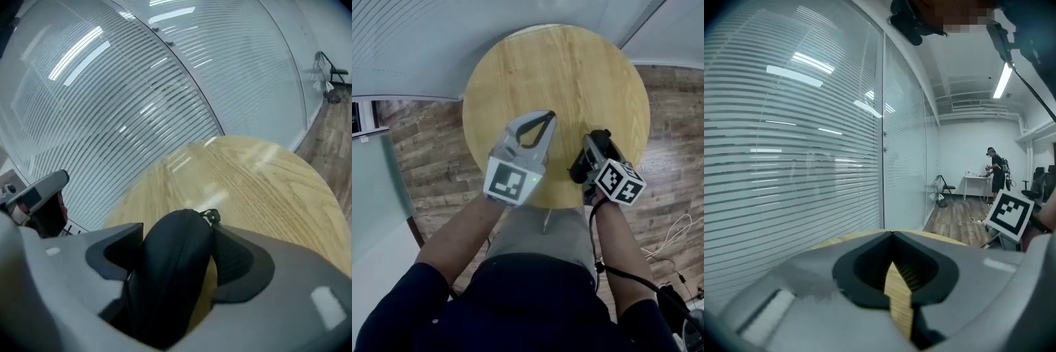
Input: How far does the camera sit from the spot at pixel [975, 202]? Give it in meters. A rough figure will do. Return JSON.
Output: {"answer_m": 2.4}
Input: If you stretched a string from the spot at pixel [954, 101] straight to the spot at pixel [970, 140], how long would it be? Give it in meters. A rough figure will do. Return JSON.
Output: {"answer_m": 1.4}
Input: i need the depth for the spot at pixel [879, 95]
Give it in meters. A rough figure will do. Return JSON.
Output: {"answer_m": 0.6}
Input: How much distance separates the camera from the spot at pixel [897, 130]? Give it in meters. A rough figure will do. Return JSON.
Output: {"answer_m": 0.8}
